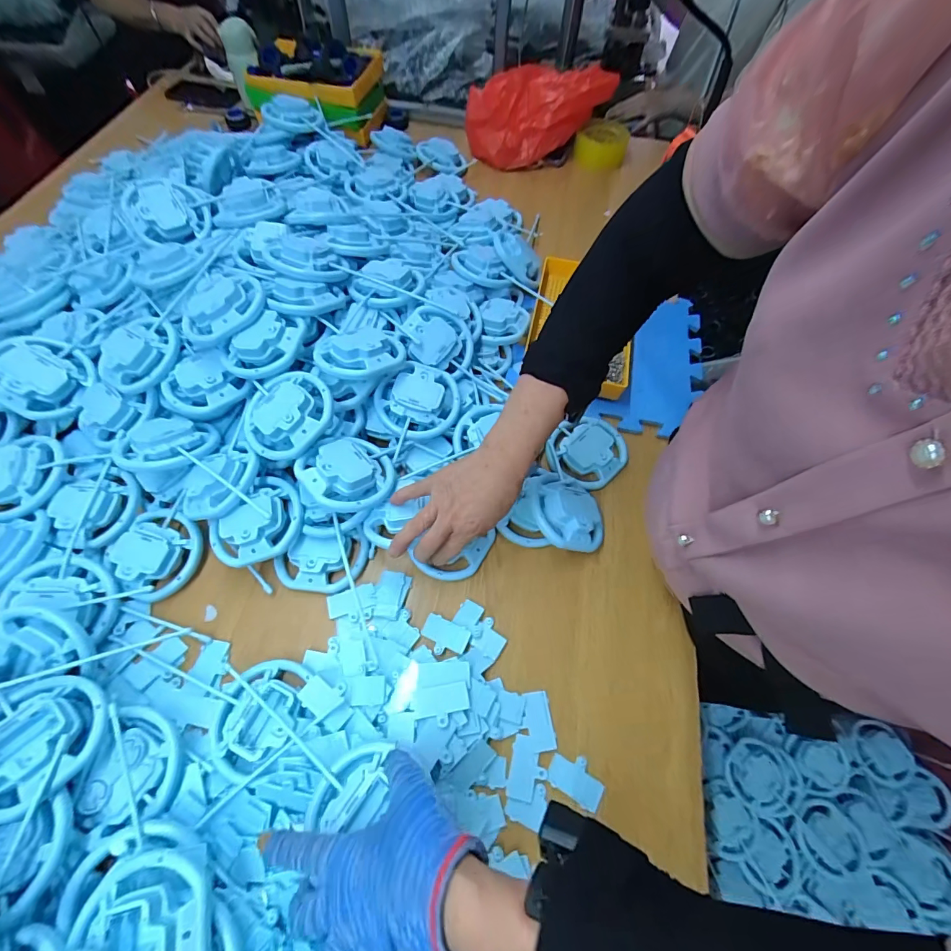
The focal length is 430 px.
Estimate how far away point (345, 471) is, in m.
0.446
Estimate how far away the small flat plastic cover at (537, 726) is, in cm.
42.6
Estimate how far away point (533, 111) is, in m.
0.864
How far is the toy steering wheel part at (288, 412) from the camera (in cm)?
47.4
